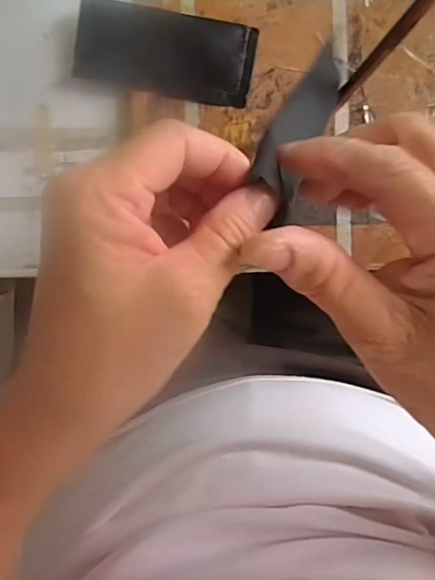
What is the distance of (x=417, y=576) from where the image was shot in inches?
10.48

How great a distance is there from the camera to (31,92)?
0.322m

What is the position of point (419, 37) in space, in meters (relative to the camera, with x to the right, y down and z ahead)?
(0.135, -0.168, 0.323)

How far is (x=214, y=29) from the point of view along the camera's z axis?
1.023 ft

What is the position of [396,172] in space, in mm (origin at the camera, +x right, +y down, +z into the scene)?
(54, -36, 153)

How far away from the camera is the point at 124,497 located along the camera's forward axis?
313 millimetres

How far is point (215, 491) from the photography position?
0.302 m

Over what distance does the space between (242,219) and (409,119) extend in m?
0.067

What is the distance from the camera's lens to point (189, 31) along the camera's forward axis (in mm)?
310

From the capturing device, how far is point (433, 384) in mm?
172

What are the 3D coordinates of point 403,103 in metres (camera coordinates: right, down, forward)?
(0.124, -0.125, 0.330)

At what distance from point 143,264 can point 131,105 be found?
20.1 centimetres

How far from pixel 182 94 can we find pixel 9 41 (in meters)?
0.122

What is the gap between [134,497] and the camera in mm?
311

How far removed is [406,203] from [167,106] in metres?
0.212

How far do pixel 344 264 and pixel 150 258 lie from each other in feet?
0.201

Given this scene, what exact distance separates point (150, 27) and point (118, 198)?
213mm

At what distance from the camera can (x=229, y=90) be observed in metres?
0.318
